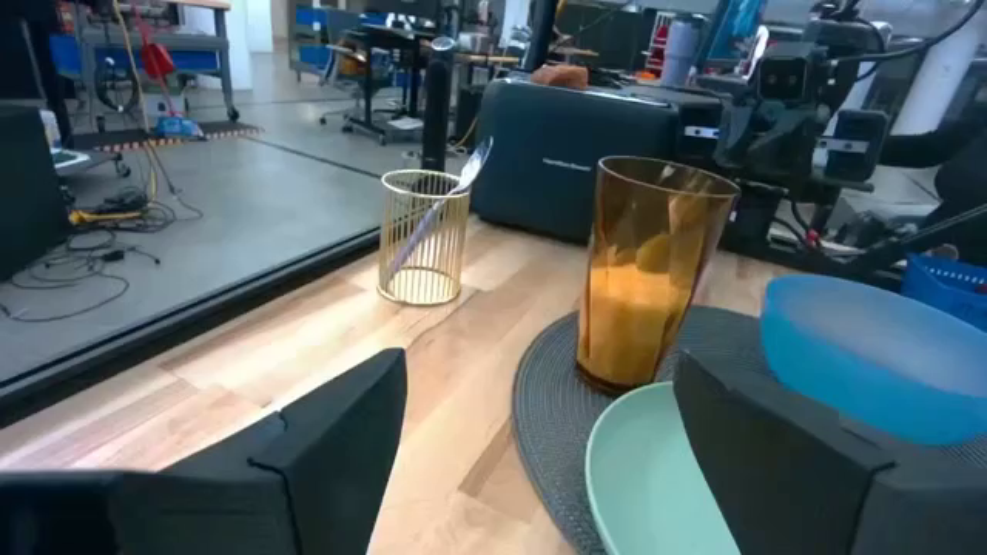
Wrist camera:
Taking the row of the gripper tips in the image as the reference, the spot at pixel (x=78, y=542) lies below it.
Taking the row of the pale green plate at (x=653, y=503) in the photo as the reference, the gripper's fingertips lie above it.
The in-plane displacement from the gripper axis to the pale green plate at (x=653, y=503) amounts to 7.5 cm to the right and 15.2 cm down.
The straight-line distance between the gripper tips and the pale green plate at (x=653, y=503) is 20.8 cm.
